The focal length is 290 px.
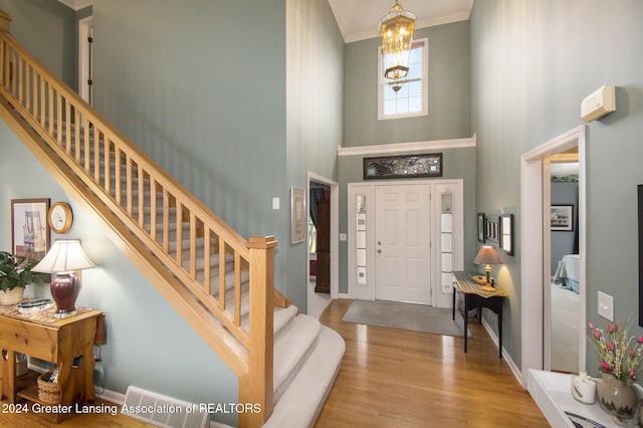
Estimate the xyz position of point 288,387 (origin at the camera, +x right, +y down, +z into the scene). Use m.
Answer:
(-0.27, 1.41, 2.33)

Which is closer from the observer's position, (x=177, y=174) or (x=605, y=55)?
(x=605, y=55)

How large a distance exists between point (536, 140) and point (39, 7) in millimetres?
7075

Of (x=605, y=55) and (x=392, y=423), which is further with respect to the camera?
(x=392, y=423)

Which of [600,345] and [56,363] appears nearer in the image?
[600,345]

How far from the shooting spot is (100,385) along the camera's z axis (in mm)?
2424

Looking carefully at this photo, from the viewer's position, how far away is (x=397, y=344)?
3547 mm

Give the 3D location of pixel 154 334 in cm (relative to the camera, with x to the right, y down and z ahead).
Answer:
(-131, 94, 223)

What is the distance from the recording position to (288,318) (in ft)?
9.77

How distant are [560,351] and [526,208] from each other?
1.86m

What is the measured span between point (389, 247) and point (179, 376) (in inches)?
153

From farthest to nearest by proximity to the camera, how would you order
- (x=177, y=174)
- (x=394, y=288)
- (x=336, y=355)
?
(x=394, y=288), (x=177, y=174), (x=336, y=355)

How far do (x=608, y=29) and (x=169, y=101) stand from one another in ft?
14.3

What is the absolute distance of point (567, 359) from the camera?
303cm

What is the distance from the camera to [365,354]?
3297 mm

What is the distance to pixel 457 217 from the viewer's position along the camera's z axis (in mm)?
4863

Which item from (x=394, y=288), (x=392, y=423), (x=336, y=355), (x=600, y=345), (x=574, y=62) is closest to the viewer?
(x=600, y=345)

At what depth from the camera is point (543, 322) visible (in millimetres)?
2617

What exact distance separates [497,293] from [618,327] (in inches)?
73.4

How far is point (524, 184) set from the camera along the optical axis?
8.73ft

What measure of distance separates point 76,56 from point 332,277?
595 cm

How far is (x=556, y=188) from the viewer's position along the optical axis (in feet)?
22.6

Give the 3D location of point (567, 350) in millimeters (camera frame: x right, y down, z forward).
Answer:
(2775, 1538, 3225)
